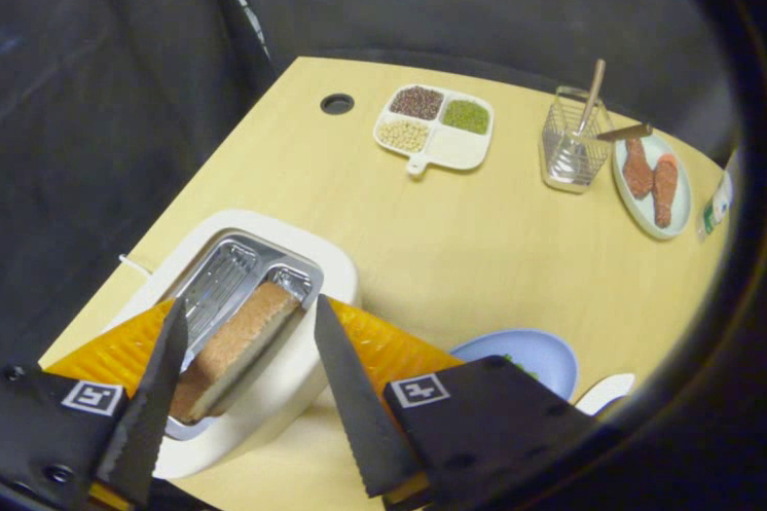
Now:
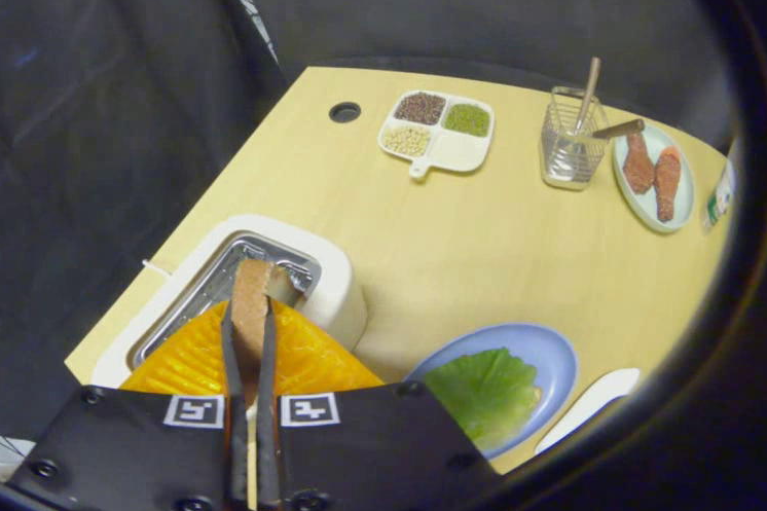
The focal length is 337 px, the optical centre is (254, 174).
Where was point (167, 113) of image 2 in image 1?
[149, 101]
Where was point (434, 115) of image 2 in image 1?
[431, 110]
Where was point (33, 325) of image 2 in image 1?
[7, 321]
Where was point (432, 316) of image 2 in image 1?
[430, 320]
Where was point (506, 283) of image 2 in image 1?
[507, 286]
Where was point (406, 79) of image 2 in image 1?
[402, 73]
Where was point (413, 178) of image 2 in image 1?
[410, 174]
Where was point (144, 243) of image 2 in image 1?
[121, 237]
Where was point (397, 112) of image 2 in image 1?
[392, 106]
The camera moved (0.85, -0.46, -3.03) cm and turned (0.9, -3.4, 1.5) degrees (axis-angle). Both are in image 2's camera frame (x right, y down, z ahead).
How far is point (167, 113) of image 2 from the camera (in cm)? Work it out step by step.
In image 1: (149, 101)
Lens distortion: too large to triangulate
Depth: about 66.2 cm
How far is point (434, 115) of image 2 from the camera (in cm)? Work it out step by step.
In image 1: (431, 110)
Lens distortion: too large to triangulate
Depth: about 44.7 cm
